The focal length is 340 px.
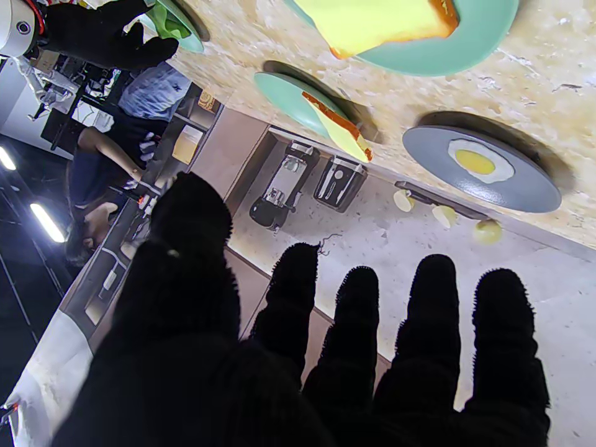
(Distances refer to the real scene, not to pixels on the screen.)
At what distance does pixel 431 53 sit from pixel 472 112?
0.330 feet

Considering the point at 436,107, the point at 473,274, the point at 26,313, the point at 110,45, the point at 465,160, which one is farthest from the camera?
the point at 26,313

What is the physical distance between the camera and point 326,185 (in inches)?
29.86

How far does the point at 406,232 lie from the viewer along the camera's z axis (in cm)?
64.6

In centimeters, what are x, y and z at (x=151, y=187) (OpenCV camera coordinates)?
(-43.3, -10.6, 103.6)

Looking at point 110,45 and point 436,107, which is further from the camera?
point 110,45

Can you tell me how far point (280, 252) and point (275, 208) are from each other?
10.8 centimetres

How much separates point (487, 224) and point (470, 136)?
331 mm

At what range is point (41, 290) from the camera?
343.7cm

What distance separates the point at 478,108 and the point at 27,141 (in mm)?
6521

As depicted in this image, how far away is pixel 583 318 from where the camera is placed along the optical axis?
0.472 m

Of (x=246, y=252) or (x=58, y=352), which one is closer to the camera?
(x=246, y=252)

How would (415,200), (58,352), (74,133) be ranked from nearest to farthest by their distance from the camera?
(415,200)
(58,352)
(74,133)

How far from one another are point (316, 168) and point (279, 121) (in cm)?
13.9

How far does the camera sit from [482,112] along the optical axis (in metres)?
0.289

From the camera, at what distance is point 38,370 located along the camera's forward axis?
105.0 cm

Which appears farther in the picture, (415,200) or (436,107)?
(415,200)

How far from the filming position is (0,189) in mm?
4201

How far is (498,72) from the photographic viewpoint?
0.764ft

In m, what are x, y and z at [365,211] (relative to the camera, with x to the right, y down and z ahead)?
(0.141, -0.025, 0.697)

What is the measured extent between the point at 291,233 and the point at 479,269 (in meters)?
0.389

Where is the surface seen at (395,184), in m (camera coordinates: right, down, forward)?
(0.198, -0.078, 0.677)

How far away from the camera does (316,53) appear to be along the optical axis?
14.23 inches
